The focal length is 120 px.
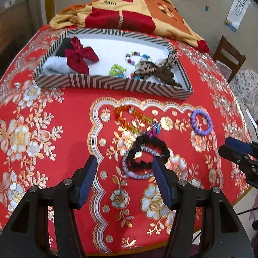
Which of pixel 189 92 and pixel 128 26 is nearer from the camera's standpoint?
pixel 189 92

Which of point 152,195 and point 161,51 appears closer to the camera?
point 152,195

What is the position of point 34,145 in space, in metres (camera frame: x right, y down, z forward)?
(-0.155, 0.027, 0.155)

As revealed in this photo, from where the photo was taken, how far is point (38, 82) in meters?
0.18

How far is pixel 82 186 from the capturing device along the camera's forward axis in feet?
0.24

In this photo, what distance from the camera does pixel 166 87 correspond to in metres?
0.22

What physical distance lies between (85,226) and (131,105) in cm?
21.9

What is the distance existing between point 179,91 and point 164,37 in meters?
0.38

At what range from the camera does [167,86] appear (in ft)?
0.70

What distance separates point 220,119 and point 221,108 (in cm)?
4.9

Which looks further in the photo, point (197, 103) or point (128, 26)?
point (128, 26)

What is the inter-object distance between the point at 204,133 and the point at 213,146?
0.151 ft

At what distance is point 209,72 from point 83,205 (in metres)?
0.56

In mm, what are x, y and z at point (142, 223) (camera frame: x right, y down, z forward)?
(23, 145, 148)

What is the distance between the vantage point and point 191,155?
0.21 m

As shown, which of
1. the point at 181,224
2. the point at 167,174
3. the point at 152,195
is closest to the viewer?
the point at 181,224

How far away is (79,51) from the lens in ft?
0.64

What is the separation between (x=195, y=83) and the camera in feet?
1.01

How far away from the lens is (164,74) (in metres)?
0.25

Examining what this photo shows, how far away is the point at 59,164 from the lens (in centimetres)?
15.7

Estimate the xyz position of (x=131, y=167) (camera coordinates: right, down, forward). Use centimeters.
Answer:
(0.3, 5.6, 17.5)

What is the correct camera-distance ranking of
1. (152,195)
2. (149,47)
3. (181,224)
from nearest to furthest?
(181,224) < (152,195) < (149,47)

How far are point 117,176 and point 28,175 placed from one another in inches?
5.78
